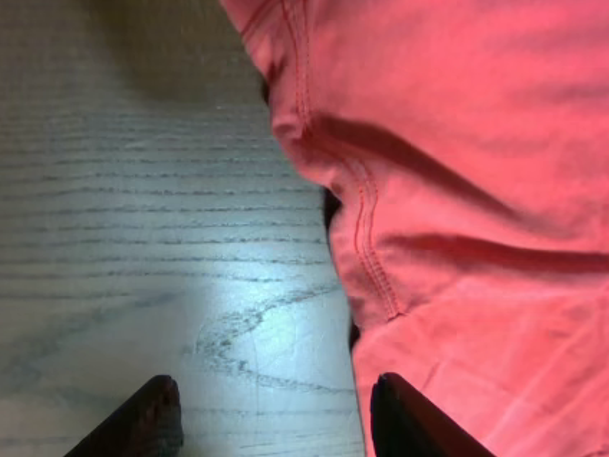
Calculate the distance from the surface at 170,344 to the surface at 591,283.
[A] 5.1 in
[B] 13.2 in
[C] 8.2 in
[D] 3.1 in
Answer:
C
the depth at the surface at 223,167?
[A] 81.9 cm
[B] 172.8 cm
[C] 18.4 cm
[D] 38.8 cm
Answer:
C
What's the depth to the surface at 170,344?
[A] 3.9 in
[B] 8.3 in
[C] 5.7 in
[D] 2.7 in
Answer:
B
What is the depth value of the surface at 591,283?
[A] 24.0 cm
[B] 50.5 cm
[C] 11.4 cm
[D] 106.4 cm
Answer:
A
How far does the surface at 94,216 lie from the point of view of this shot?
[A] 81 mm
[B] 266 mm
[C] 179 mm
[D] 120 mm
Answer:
C
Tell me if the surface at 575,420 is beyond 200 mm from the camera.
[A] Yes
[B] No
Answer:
A
